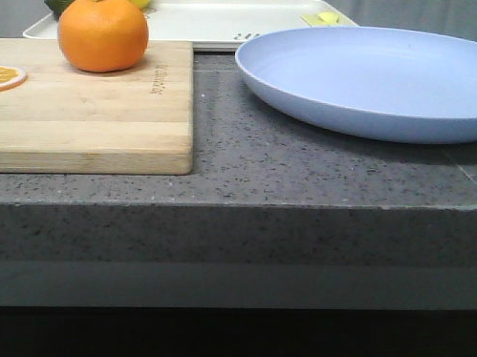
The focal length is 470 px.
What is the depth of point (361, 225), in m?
0.248
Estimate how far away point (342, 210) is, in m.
0.245
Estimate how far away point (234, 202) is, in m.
0.244
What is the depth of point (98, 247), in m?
0.255
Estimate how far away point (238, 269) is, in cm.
28.5
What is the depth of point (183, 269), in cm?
28.5
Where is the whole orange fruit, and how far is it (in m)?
(97, 33), 0.356 m
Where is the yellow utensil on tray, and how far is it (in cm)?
(323, 18), 60.4 cm
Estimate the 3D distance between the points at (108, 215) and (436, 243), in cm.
17.5
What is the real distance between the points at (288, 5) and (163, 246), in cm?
54.9
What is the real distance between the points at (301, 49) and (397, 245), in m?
0.246
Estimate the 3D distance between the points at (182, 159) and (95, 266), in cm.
8.7
